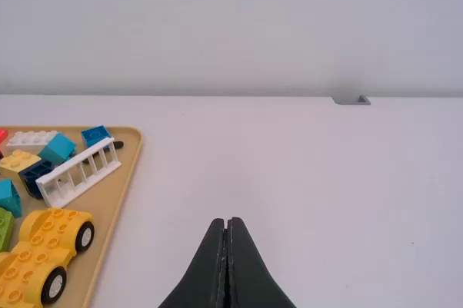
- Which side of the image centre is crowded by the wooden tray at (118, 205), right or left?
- Left
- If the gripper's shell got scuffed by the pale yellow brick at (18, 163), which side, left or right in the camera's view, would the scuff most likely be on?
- Left
